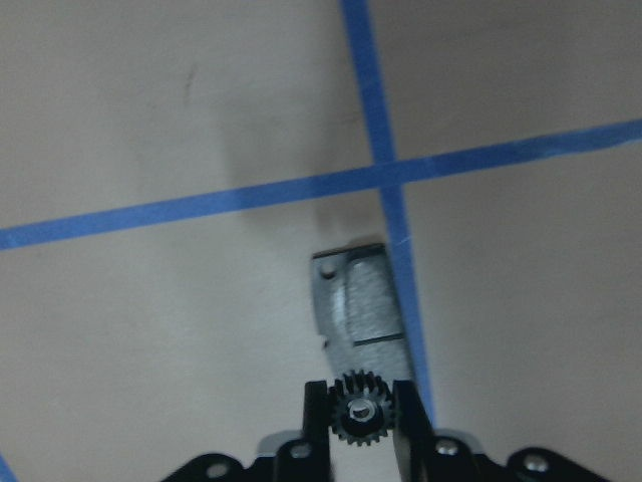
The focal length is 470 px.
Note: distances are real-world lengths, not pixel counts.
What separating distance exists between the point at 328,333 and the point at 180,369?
7.9 cm

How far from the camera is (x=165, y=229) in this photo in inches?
8.18

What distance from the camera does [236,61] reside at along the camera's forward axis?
0.594 ft

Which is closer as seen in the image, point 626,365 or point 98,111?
point 98,111

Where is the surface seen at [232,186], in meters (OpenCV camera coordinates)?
(-0.039, -0.024, 0.200)

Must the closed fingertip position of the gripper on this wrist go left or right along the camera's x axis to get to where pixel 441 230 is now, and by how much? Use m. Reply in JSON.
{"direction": "right", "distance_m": 0.041}

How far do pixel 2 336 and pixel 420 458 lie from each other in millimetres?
218

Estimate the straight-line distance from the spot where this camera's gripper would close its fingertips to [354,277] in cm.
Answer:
6.3

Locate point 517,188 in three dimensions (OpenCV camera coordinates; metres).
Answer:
(0.084, -0.024, 0.201)

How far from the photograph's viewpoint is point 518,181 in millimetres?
200

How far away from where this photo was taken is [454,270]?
8.53 inches

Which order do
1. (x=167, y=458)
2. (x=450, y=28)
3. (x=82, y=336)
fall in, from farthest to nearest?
(x=167, y=458) → (x=82, y=336) → (x=450, y=28)

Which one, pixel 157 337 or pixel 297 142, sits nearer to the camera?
pixel 297 142

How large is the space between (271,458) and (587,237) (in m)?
0.175

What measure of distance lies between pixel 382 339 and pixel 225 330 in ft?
0.251

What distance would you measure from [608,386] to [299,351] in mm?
164

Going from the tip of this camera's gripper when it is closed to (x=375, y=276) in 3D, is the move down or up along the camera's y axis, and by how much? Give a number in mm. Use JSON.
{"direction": "up", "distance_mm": 42}

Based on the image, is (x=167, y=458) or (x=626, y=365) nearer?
(x=626, y=365)

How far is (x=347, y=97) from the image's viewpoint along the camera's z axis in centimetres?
18.7

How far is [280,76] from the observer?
0.183 meters

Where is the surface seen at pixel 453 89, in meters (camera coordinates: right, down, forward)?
(0.052, -0.061, 0.186)

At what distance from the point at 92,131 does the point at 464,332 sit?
0.629 feet

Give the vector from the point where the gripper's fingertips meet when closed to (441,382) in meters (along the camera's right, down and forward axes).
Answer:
(0.049, 0.015, 0.082)

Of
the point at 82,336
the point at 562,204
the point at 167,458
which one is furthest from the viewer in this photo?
the point at 167,458

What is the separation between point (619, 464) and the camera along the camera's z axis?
0.266 m

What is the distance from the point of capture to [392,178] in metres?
0.199

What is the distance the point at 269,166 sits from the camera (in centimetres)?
19.7
